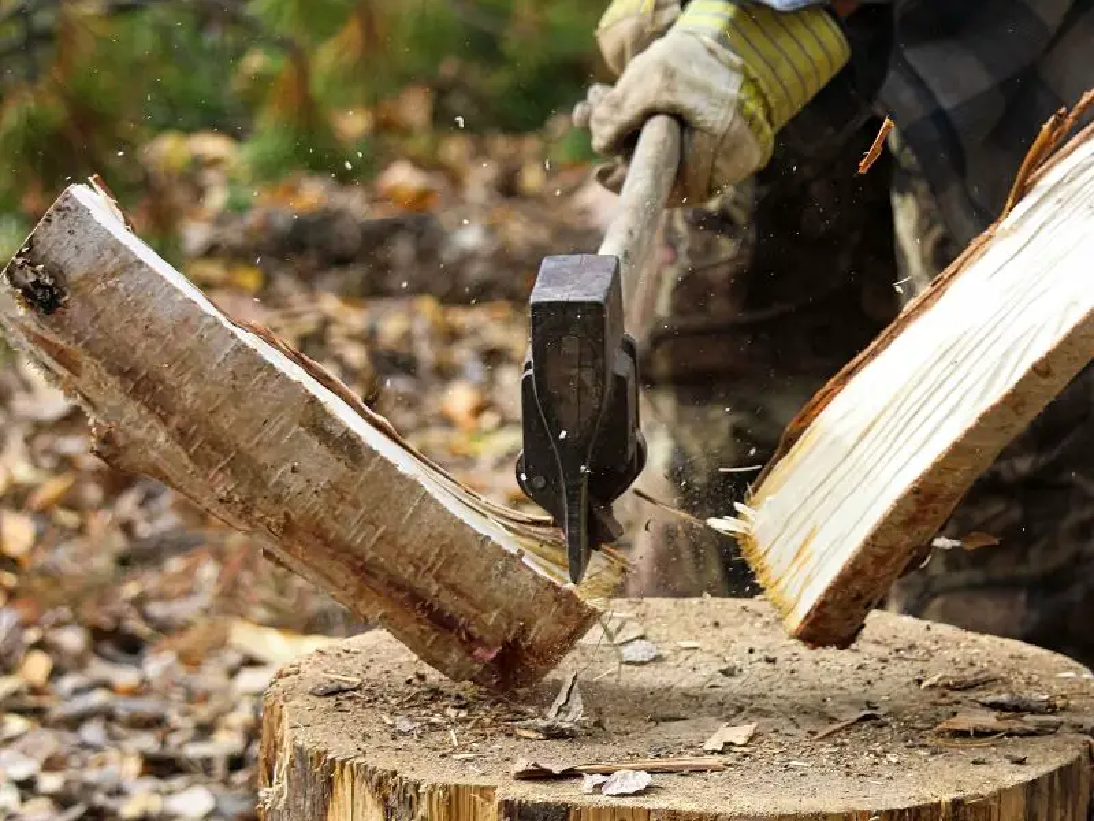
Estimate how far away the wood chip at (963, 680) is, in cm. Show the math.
Edge pixels: (918, 684), (999, 677)
Physical span ≈ 4.4 cm
Span in the image = √((999 − 918)² + (684 − 677)²) = 81 px
Focal length ≈ 6240 px
Depth = focal length × physical span ÷ span in the image = 6240 × 4.4 ÷ 81 = 339.0 cm
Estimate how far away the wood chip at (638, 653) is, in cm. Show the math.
Edge pixels: (620, 657), (658, 650)
Physical span ≈ 2.2 cm
Span in the image = √((658 − 620)² + (657 − 650)²) = 39 px
Depth = focal length × physical span ÷ span in the image = 6240 × 2.2 ÷ 39 = 352.0 cm
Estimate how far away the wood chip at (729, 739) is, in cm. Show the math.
Edge pixels: (701, 746), (756, 729)
Physical span ≈ 3.1 cm
Span in the image = √((756 − 701)² + (746 − 729)²) = 58 px
Depth = focal length × physical span ÷ span in the image = 6240 × 3.1 ÷ 58 = 333.5 cm
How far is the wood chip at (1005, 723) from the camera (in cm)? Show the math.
Edge pixels: (936, 726), (1061, 725)
Physical span ≈ 6.7 cm
Span in the image = √((1061 − 936)² + (726 − 725)²) = 125 px
Depth = focal length × physical span ÷ span in the image = 6240 × 6.7 ÷ 125 = 334.5 cm
